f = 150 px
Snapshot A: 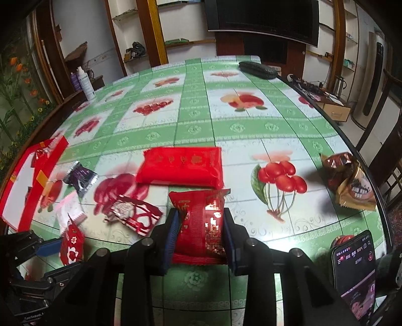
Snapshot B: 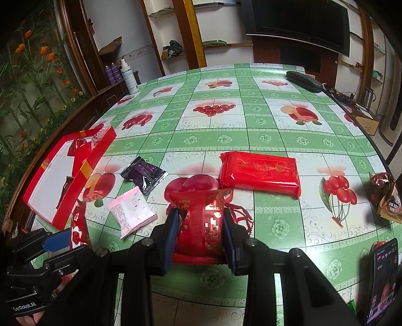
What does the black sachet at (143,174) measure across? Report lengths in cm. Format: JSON {"answer_cm": 3.9}
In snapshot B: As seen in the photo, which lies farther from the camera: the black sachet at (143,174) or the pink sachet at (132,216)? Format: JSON {"answer": "black sachet"}
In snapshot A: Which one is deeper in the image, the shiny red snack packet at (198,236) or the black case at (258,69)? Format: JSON {"answer": "black case"}
